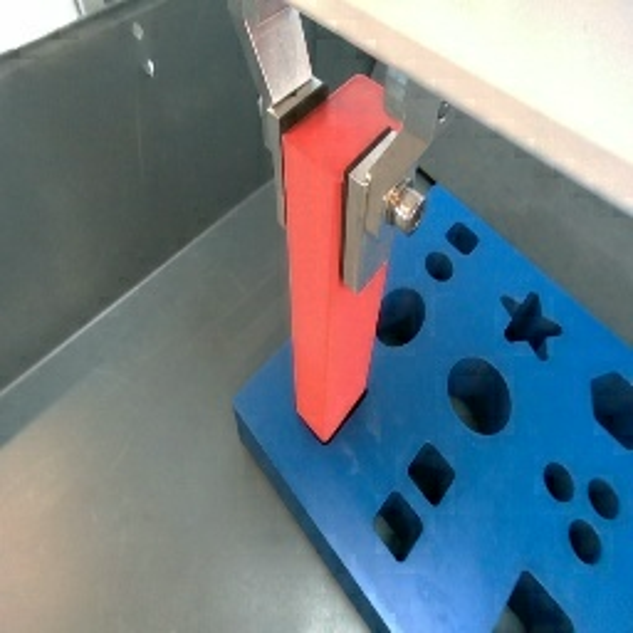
Given 50cm, is point column 525, row 270 nearer the camera than that? (yes/no) -> yes
So how far away from us is point column 206, row 92 in this picture? -> about 32.4cm
Which has more distance from the camera: point column 614, row 265 or point column 611, row 461? -> point column 614, row 265
Depth of point column 522, row 127 from the viewer? -> about 6.8cm
How far away does point column 394, row 565 sit from the point where this was shot? -> about 21.2cm
Is point column 280, row 572 more than 40cm from where the picture was taken? (yes/no) -> no
Measure how far point column 522, row 127 and point column 611, row 461 are from each other. -> about 25.1cm
Find the distance between point column 614, row 265 and point column 206, row 92. -> about 36.7cm
